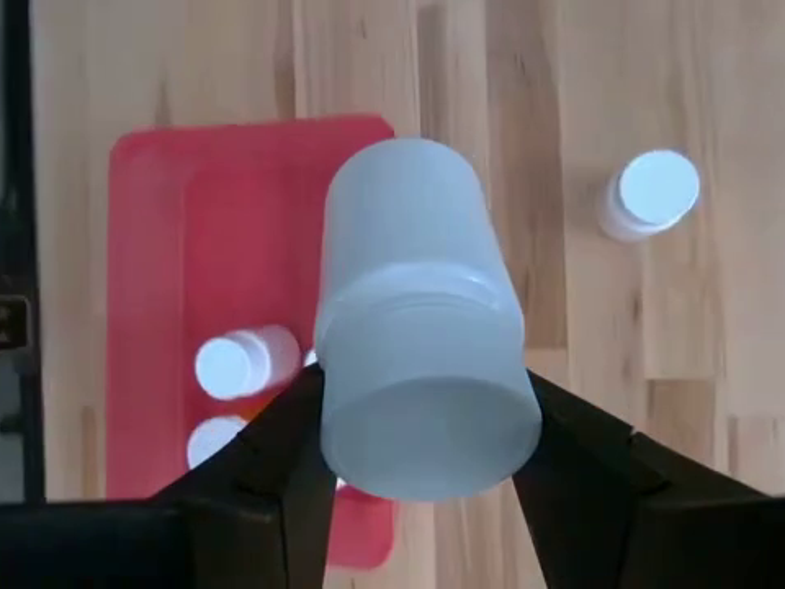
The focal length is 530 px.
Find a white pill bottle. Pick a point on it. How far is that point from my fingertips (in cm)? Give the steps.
Where the fingertips would meet: at (427, 385), depth ≈ 10.9 cm
White pill bottle: at (430, 416), depth ≈ 8.0 cm
Forward = object depth − fingertip depth = 8.0 − 10.9 = -2.9 cm
Right of the fingertips ≈ -0.2 cm
Down from the fingertips ≈ 0.0 cm
Straight-line distance = √(forward² + right² + down²) = √((-2.9)² + (-0.2)² + 0.0²) = 2.9 cm
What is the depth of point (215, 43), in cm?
39.1
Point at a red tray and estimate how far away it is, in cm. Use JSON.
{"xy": [216, 187], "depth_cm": 38.8}
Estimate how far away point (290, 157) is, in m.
0.366
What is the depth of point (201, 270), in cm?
39.2
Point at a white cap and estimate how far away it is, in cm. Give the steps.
Pixel: (213, 432)
Opposite edges: (187, 454), (237, 416)
Size in the image = √((237 − 187)² + (454 − 416)²) = 63 px
True size ≈ 3.9 cm
Depth = focal length × true size / size in the image = 530 × 3.9 / 63 = 32.8 cm
